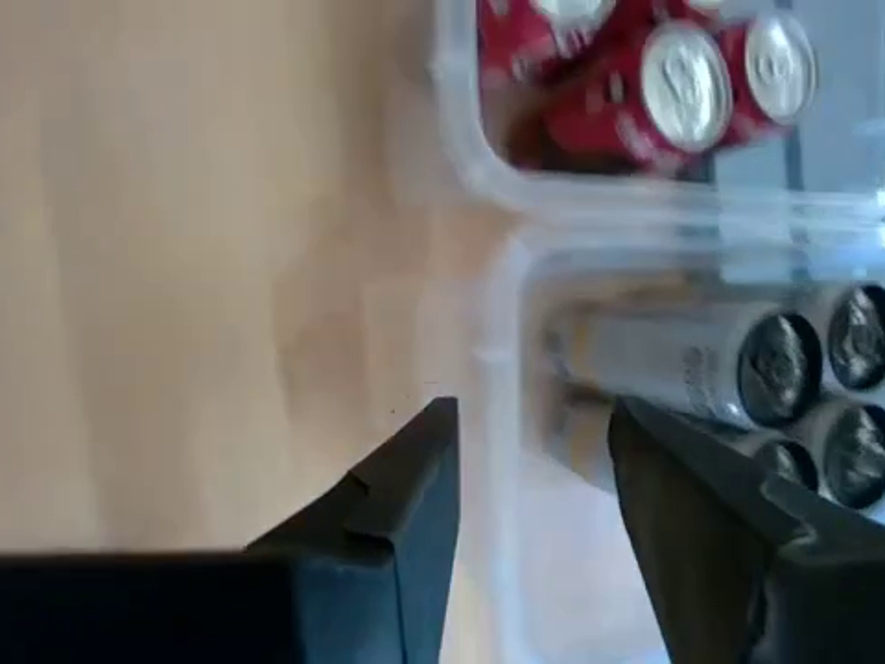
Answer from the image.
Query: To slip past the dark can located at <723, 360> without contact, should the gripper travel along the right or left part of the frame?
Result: Left.
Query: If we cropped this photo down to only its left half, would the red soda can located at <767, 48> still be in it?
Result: No.
